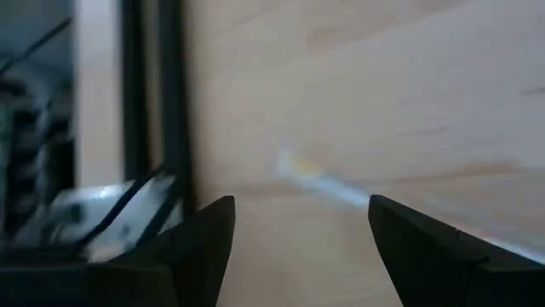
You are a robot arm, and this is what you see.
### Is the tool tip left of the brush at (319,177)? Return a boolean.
True

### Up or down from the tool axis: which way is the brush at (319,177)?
Down

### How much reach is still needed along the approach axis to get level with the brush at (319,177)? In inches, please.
3.4 inches

